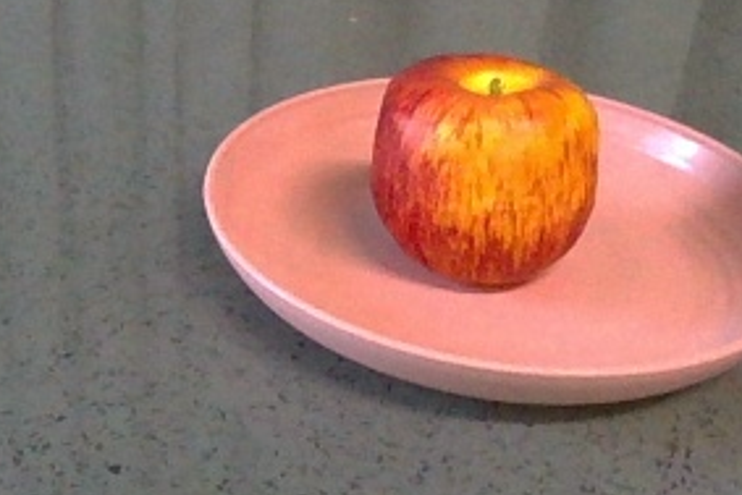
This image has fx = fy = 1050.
Q1. Please work out how wide the apple is.
A1. Probably around 6.8 cm.

Q2. So how far away from us is the apple in this picture?
A2. The camera is 29.9 cm from the apple.

